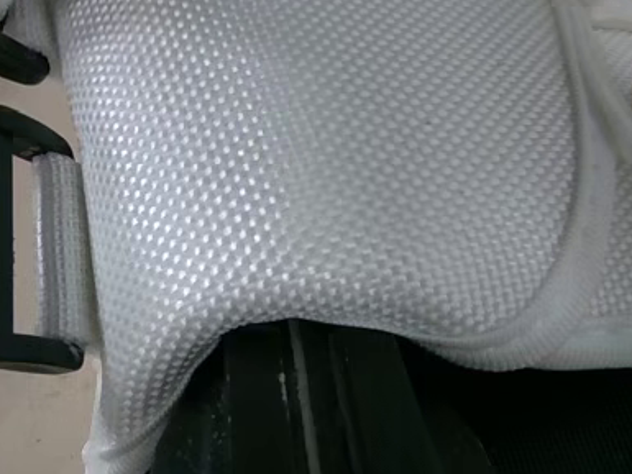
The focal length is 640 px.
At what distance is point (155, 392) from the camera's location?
6.7 cm

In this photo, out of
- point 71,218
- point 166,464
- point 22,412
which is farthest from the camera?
point 22,412

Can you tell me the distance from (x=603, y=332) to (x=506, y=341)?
1.6 cm

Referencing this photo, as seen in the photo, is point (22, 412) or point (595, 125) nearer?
point (595, 125)

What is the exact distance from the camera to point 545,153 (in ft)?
0.261

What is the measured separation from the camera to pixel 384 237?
0.218ft

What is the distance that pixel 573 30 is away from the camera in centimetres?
9.4

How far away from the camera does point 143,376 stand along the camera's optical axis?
6.6 centimetres

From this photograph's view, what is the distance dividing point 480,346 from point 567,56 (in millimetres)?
42

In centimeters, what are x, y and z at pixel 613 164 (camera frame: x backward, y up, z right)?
(-8.7, 0.9, 3.7)

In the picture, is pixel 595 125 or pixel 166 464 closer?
pixel 166 464

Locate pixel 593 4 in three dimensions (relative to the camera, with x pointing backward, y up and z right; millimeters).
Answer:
(-104, 35, 42)

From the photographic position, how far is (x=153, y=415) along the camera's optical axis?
0.227 feet

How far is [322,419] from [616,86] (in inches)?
2.51

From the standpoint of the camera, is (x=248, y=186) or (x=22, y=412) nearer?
(x=248, y=186)

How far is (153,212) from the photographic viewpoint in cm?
6.9

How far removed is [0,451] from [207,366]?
6.9 cm

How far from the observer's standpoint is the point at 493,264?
0.071 m

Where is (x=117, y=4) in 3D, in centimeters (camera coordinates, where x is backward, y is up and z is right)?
(-8.0, 3.0, -2.5)

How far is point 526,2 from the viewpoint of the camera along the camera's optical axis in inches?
3.65

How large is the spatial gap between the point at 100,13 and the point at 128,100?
0.015 meters

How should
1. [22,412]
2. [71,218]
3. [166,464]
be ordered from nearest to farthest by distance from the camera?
[166,464], [71,218], [22,412]
